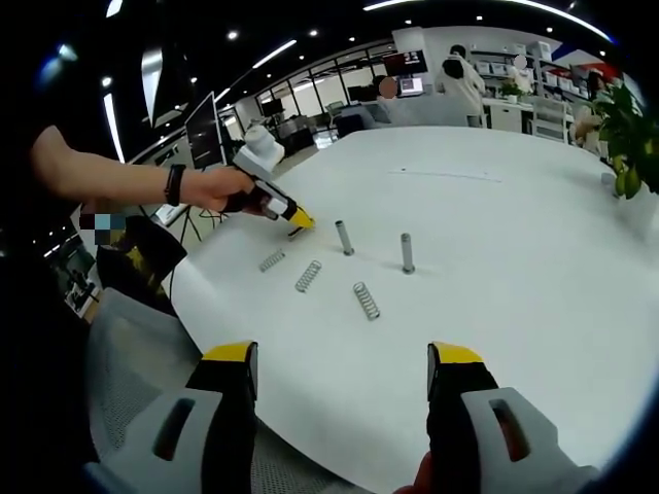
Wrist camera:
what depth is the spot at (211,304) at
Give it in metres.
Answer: It's roughly 0.342 m from the lens.
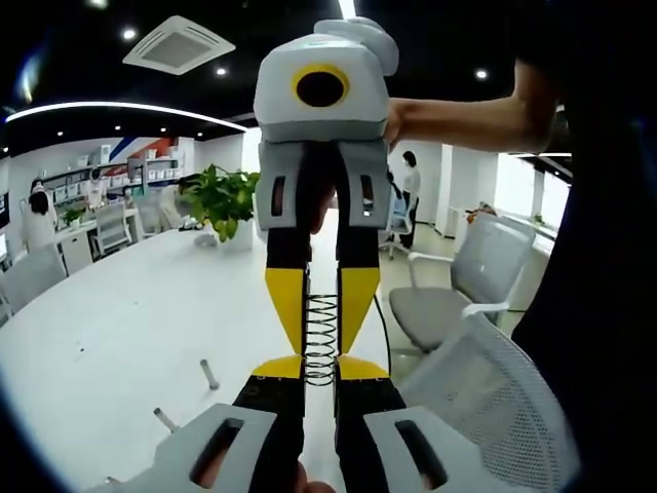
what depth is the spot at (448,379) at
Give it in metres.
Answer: It's roughly 0.199 m from the lens.
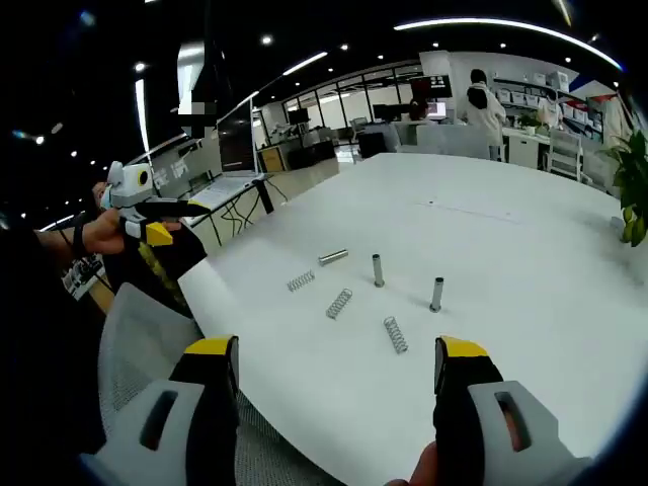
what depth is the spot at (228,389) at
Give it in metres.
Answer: It's roughly 0.066 m from the lens.
